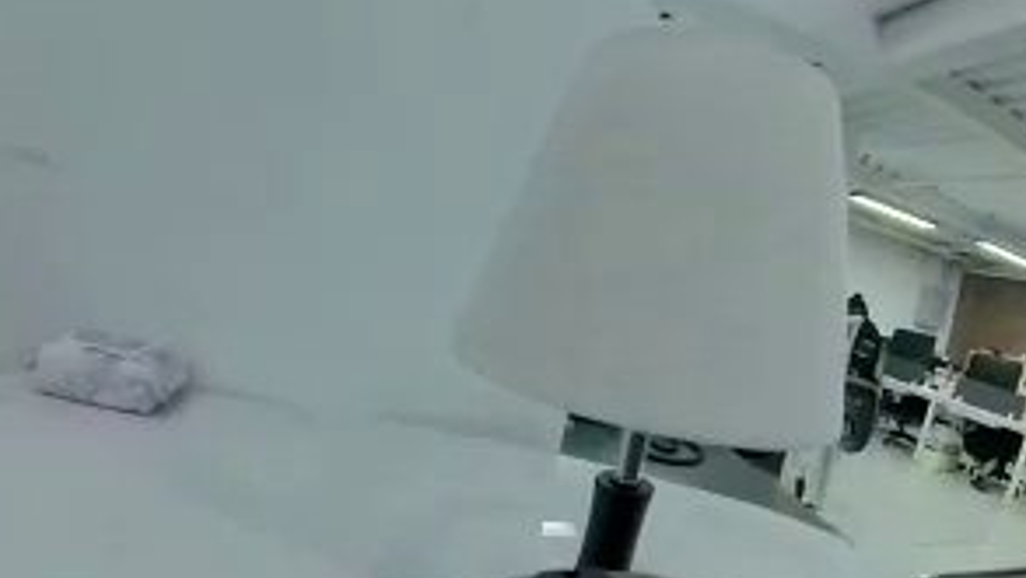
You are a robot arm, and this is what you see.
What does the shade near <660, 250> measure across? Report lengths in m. 0.154 m.
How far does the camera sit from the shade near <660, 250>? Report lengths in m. 0.204 m.
